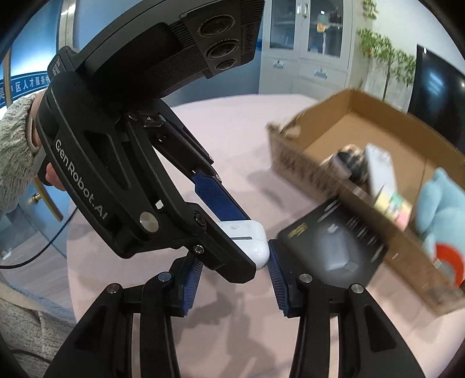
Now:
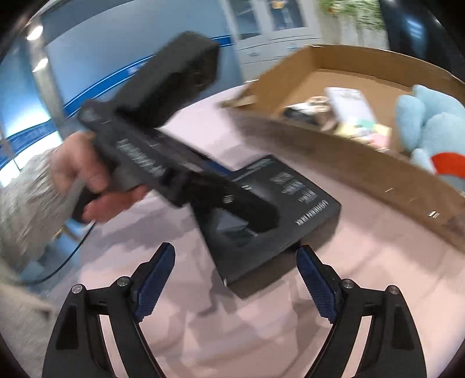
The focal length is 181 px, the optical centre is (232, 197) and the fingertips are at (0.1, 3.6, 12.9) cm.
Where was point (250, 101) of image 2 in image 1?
[296, 132]
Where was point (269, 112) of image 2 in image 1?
[306, 146]
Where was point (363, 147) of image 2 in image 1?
[391, 225]
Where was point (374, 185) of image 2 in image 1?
[387, 251]
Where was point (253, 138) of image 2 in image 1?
[289, 171]
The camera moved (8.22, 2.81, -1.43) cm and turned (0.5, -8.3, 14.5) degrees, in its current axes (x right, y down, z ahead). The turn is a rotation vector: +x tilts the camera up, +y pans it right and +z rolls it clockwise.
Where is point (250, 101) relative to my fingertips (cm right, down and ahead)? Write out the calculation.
Match in image 1: (296, 132)
Lens distortion: large, but it has little effect on this depth
Corrected for the turn = (296, 132) rotated by (-0.5, 8.3, -14.5) degrees = (307, 112)
Parallax in x = 307 - 250 = 57 px
Pixels from centre = 307 - 232 = 75 px
Depth = (focal length * move right - pixels from centre * move ahead) / parallax = (181 * 8.22 - 75 * (-1.43)) / 57 = (1487.82 - (-107.25)) / 57 = 1595.07 / 57 = 28.0 cm
Right of the camera ~ 3.3 cm
Down from the camera ~ -16.6 cm
From the fingertips = (right, down, depth) - fingertips = (3.3, -16.6, 28.0) - (0.1, 3.6, 12.9) = (3.2, -20.2, 15.1) cm
Between the fingers? no
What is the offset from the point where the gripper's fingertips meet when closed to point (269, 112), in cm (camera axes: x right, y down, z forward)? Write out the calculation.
Match in image 1: (306, 146)
Lens distortion: small
Corrected for the turn = (306, 146) rotated by (-0.5, 8.3, -14.5) degrees = (322, 123)
Parallax in x = 322 - 269 = 53 px
Pixels from centre = 322 - 232 = 90 px
Depth = (focal length * move right - pixels from centre * move ahead) / parallax = (181 * 8.22 - 90 * (-1.43)) / 53 = (1487.82 - (-128.7)) / 53 = 1616.52 / 53 = 30.5 cm
Right of the camera ~ 7.0 cm
Down from the camera ~ -15.9 cm
From the fingertips = (right, down, depth) - fingertips = (7.0, -15.9, 30.5) - (0.1, 3.6, 12.9) = (6.9, -19.5, 17.6) cm
Between the fingers? no
